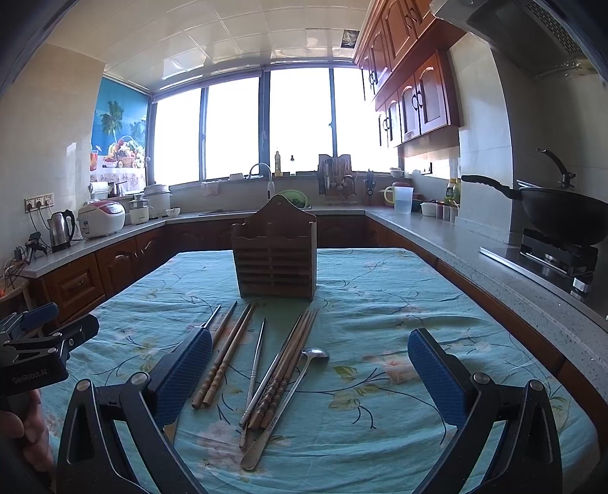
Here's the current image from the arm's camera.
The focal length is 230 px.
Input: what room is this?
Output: a kitchen
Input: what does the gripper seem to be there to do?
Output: probably sort the utensils into the holder
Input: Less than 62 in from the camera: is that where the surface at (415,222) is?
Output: yes
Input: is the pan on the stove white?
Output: no, it's black
